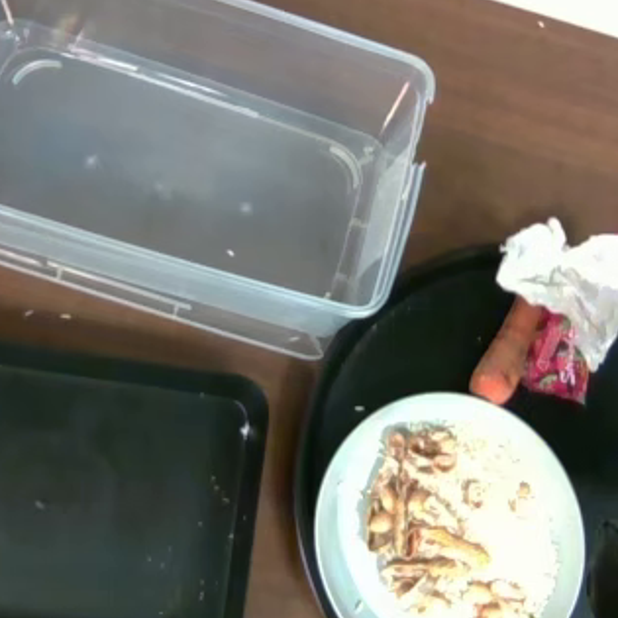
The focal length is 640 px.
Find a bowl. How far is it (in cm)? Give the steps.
Position in the image: (360, 597)
Edge pixels: (316, 539), (583, 539)
Size in pixels = 583 - 316 = 267 px
True size ≈ 18.7 cm
Distance from the camera = focal length * true size / size in pixels = 640 * 18.7 / 267 = 44.8 cm
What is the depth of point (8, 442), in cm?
41.3
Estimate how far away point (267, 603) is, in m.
0.413
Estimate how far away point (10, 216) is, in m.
0.360
